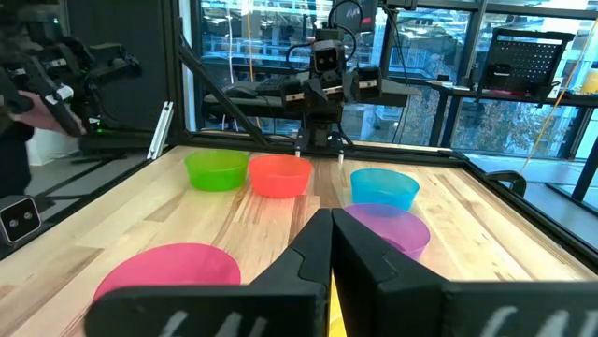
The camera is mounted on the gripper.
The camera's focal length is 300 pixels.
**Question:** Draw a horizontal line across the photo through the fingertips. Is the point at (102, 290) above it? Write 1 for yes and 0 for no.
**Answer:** 0

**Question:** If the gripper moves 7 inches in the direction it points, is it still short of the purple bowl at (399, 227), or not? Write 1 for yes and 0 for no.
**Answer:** 1

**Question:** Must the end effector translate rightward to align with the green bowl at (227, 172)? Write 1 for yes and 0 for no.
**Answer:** 0

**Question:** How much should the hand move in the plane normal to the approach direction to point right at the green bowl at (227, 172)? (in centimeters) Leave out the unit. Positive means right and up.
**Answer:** (-14.6, -13.6)

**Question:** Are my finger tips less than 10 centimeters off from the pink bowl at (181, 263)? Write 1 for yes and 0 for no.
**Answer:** 0

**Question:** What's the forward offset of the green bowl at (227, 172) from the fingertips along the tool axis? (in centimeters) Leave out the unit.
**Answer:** 39.8

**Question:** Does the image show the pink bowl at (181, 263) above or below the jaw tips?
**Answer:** below

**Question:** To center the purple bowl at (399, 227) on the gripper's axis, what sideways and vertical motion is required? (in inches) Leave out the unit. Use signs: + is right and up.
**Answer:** (+4.9, -6.8)

